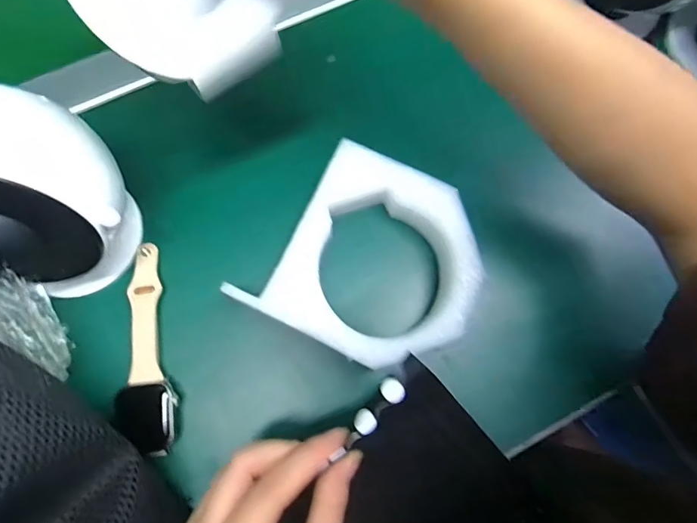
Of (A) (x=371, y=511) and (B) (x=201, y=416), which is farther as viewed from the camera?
(A) (x=371, y=511)

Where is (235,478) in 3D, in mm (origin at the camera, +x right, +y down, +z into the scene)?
(-51, 98, 195)

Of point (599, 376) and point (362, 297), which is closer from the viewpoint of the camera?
point (362, 297)

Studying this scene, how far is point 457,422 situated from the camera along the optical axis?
0.385 m

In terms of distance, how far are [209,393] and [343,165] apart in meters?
0.175

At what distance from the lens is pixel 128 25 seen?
165mm

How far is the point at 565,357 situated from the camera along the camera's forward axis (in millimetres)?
370

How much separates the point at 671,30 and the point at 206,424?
459 mm

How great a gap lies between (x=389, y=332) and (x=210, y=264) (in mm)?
135

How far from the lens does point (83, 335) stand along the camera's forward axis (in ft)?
0.896

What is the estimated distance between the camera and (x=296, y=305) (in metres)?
0.256

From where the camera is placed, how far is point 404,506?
1.333 feet

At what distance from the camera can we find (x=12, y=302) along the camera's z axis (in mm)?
236

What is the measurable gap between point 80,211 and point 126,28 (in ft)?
0.290

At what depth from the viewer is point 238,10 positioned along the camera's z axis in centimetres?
18.4

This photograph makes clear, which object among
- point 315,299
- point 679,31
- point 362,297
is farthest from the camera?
point 679,31

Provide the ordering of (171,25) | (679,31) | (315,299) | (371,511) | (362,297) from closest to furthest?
1. (171,25)
2. (315,299)
3. (362,297)
4. (679,31)
5. (371,511)

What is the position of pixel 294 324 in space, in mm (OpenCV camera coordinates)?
(-32, 37, 254)

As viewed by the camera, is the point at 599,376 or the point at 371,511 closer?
the point at 599,376

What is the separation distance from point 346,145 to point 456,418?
258 mm

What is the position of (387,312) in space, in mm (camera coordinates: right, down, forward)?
(27, 35, 298)

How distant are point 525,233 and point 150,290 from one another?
29.8 centimetres

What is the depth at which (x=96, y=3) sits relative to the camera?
156 mm
